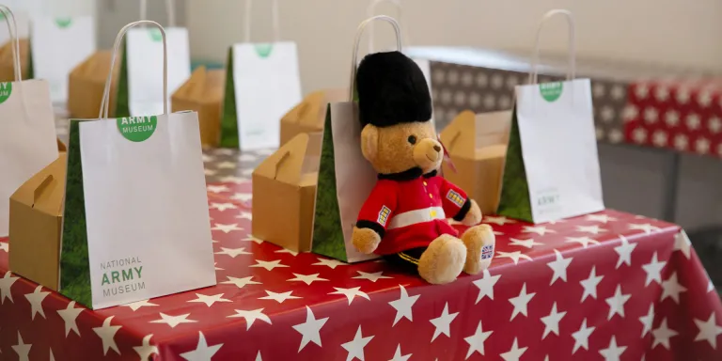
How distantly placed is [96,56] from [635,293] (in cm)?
159

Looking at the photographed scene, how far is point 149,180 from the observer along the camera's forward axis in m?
1.13

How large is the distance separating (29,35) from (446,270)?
1.79 m

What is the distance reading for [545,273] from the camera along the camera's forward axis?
137 centimetres

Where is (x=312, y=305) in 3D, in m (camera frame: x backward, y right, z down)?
(-1.11, -0.06, 0.15)

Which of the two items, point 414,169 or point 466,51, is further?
point 466,51

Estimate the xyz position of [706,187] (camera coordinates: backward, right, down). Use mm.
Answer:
(-3141, 1208, 25)

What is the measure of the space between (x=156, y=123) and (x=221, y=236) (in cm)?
35

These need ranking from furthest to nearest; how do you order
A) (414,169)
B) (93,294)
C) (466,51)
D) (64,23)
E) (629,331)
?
(466,51) > (64,23) > (629,331) > (414,169) > (93,294)

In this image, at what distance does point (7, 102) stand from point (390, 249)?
2.12 feet

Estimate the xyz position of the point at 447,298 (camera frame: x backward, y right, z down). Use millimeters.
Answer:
(-1249, 120, 164)

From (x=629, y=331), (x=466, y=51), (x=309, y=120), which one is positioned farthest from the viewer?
(x=466, y=51)

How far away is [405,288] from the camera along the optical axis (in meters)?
1.20

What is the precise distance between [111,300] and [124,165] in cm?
17

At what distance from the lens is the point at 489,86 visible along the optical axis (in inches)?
118

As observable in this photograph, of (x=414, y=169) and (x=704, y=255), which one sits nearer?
(x=414, y=169)

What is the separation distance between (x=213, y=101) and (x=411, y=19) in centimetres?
197

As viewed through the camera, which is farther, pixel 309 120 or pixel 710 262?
pixel 710 262

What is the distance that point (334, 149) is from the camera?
1319 mm

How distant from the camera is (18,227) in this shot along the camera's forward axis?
4.04 ft

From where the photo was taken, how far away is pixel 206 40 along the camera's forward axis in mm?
4852

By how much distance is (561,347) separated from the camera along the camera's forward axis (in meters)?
1.43

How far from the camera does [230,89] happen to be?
7.06ft
